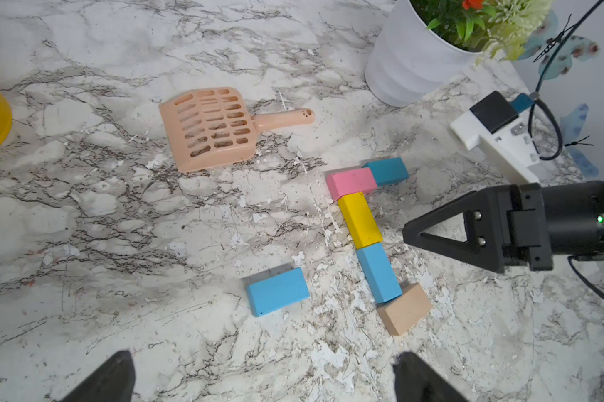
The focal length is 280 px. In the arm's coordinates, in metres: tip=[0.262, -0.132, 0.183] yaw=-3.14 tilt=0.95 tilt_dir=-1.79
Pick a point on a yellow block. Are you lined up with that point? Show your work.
Yellow block: at (354, 207)
Spot straight below the gripper: (205, 353)
Error right in the picture ≈ 0.158 m
Error up in the picture ≈ 0.143 m
Picture right, in the arm's axes = (cos(yaw), sin(yaw)) = (cos(-3.14), sin(-3.14)) = (-1.000, -0.002)
Picture up, in the arm's axes = (-sin(yaw), cos(yaw)) = (0.002, -1.000)
Move = error right · picture right + error up · picture up = 0.158 · (-1.000, -0.002) + 0.143 · (0.002, -1.000) = (-0.158, -0.143) m
Target = tip + move = (0.262, -0.132) + (-0.158, -0.143) = (0.104, -0.275) m
Length of the move = √((-0.158)² + (-0.143)²) = 0.213 m
Lined up (within 0.02 m)? 0.213 ≥ 0.02, so no
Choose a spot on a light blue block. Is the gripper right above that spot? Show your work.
Light blue block: at (282, 290)
Spot straight below the gripper: (205, 353)
Error right in the picture ≈ 0.068 m
Error up in the picture ≈ 0.052 m
Picture right, in the arm's axes = (cos(yaw), sin(yaw)) = (cos(-3.14), sin(-3.14)) = (-1.000, -0.002)
Picture up, in the arm's axes = (-sin(yaw), cos(yaw)) = (0.002, -1.000)
Move = error right · picture right + error up · picture up = 0.068 · (-1.000, -0.002) + 0.052 · (0.002, -1.000) = (-0.068, -0.052) m
Target = tip + move = (0.262, -0.132) + (-0.068, -0.052) = (0.194, -0.184) m
Length of the move = √((-0.068)² + (-0.052)²) = 0.086 m
Lined up (within 0.02 m)? 0.086 ≥ 0.02, so no
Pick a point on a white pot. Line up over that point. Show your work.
White pot: at (415, 60)
Spot straight below the gripper: (205, 353)
Error right in the picture ≈ 0.235 m
Error up in the picture ≈ 0.322 m
Picture right, in the arm's axes = (cos(yaw), sin(yaw)) = (cos(-3.14), sin(-3.14)) = (-1.000, -0.002)
Picture up, in the arm's axes = (-sin(yaw), cos(yaw)) = (0.002, -1.000)
Move = error right · picture right + error up · picture up = 0.235 · (-1.000, -0.002) + 0.322 · (0.002, -1.000) = (-0.234, -0.322) m
Target = tip + move = (0.262, -0.132) + (-0.234, -0.322) = (0.028, -0.454) m
Length of the move = √((-0.234)² + (-0.322)²) = 0.398 m
Lined up to begin with (within 0.02 m)? 0.398 ≥ 0.02, so no
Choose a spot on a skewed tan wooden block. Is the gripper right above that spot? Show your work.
Skewed tan wooden block: at (409, 307)
Spot straight below the gripper: (205, 353)
Error right in the picture ≈ 0.213 m
Error up in the picture ≈ 0.041 m
Picture right, in the arm's axes = (cos(yaw), sin(yaw)) = (cos(-3.14), sin(-3.14)) = (-1.000, -0.002)
Picture up, in the arm's axes = (-sin(yaw), cos(yaw)) = (0.002, -1.000)
Move = error right · picture right + error up · picture up = 0.213 · (-1.000, -0.002) + 0.041 · (0.002, -1.000) = (-0.213, -0.041) m
Target = tip + move = (0.262, -0.132) + (-0.213, -0.041) = (0.049, -0.173) m
Length of the move = √((-0.213)² + (-0.041)²) = 0.217 m
Lined up (within 0.02 m)? 0.217 ≥ 0.02, so no
